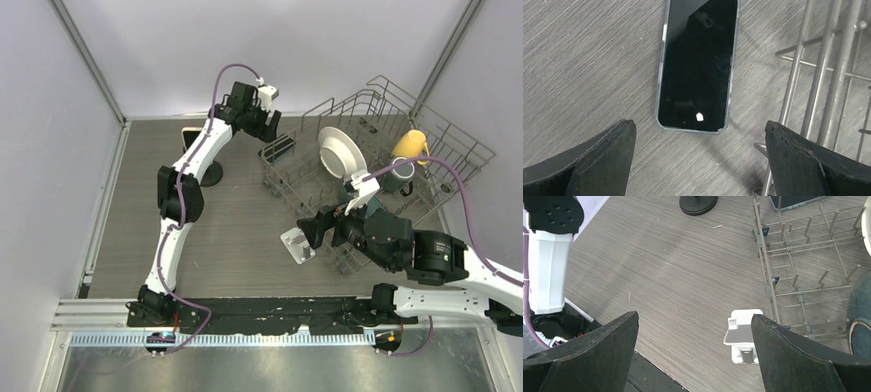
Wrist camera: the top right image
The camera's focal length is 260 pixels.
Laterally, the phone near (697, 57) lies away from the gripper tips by 0.004 m left.
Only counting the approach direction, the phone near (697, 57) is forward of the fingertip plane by 0.119 m.
